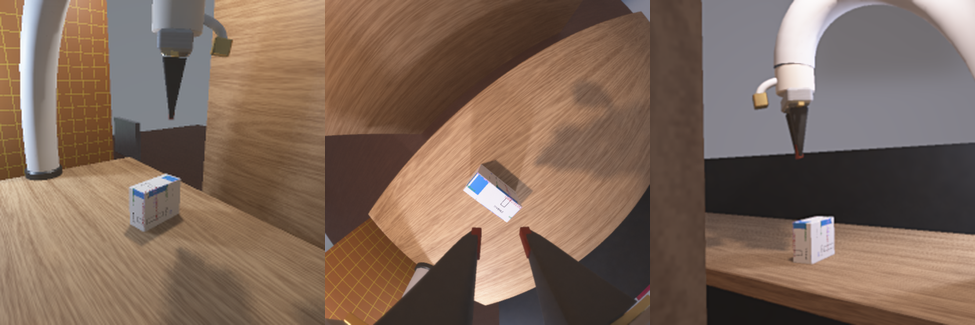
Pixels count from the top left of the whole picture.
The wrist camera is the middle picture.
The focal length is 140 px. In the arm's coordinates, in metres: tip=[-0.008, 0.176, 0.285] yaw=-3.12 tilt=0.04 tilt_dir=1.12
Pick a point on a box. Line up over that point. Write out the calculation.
Box: pixel (493, 193)
Going straight down, the gripper lands at: (495, 173)
Offset right in the picture ≈ -0.004 m
Offset up in the picture ≈ -0.015 m
Picture right, in the arm's axes = (cos(yaw), sin(yaw)) = (cos(-3.12), sin(-3.12)) = (-1.000, -0.022)
Picture up, in the arm's axes = (-sin(yaw), cos(yaw)) = (0.022, -1.000)
Move = offset right * picture right + offset up * picture up = -0.004 * (-1.000, -0.022) + (-0.015) * (0.022, -1.000) = (0.004, 0.015) m
New position = tip + move = (-0.008, 0.176) + (0.004, 0.015) = (-0.004, 0.191) m
Distance to move = sqrt(0.004^2 + 0.015^2) = 0.016 m
Lined up already (within 0.02 m)? 0.016 < 0.02, so yes
